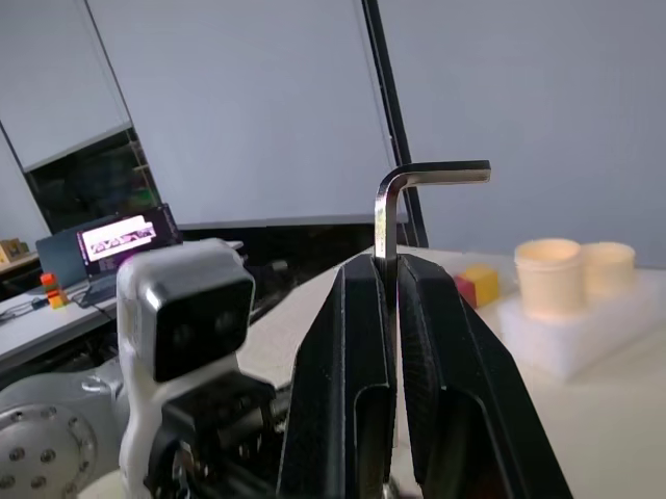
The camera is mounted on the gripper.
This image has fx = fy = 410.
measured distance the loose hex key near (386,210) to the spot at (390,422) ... 5 cm
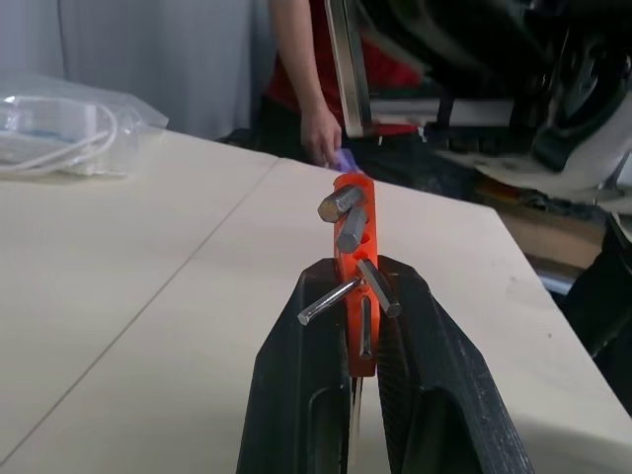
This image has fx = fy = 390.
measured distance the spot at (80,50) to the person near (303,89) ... 57 cm
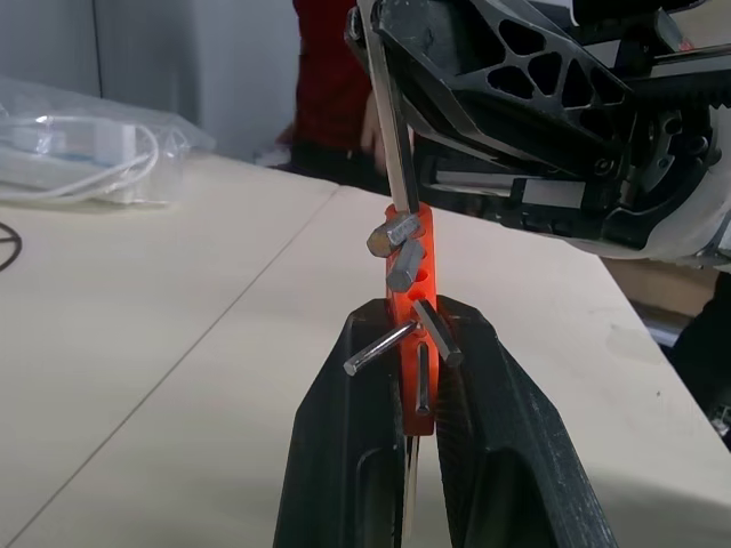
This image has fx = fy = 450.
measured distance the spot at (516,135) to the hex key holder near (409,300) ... 4 cm
